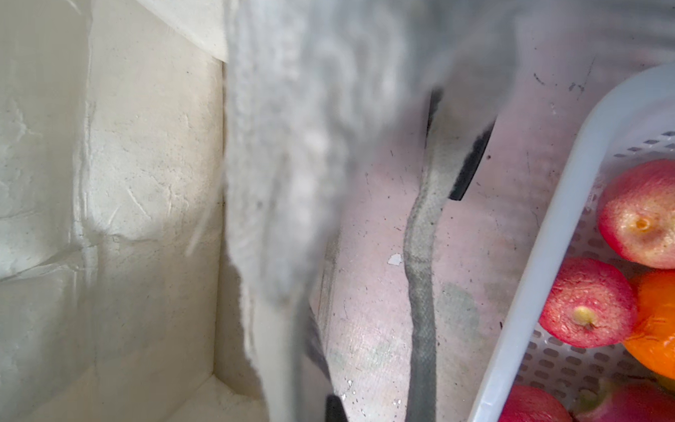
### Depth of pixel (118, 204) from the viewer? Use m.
Roughly 0.204 metres.

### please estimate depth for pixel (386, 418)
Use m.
Roughly 0.317 metres.

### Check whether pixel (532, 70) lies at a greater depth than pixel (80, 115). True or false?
True.

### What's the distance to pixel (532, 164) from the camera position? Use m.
Roughly 0.267 metres.

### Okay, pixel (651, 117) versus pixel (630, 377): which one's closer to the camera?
Pixel (651, 117).

